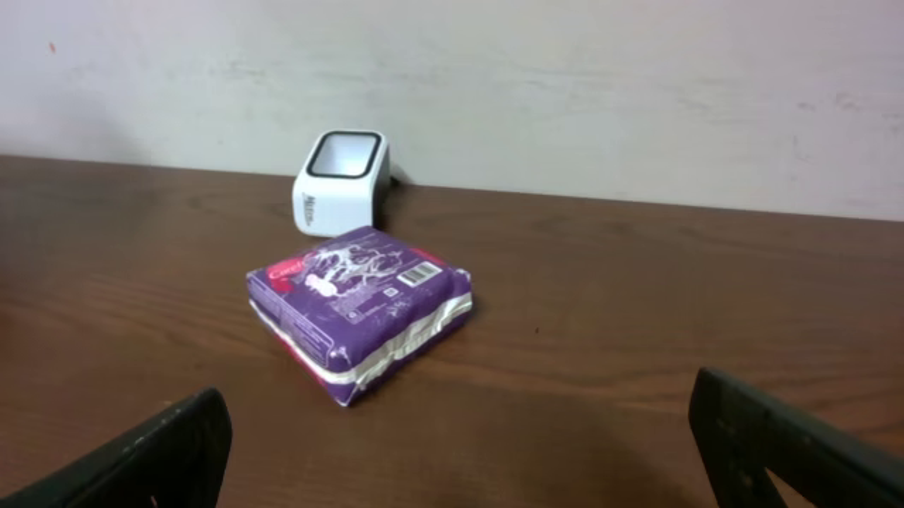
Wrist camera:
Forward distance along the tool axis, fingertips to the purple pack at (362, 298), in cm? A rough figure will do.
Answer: 20 cm
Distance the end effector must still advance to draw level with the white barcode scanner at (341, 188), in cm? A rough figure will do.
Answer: 38 cm
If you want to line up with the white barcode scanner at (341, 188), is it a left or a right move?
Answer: Left
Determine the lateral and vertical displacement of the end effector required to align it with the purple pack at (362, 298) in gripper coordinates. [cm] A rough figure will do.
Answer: Left 6 cm, down 9 cm
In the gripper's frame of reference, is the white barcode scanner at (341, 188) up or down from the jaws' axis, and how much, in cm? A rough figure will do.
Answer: Down 6 cm
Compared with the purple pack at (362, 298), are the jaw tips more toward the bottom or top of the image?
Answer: Bottom
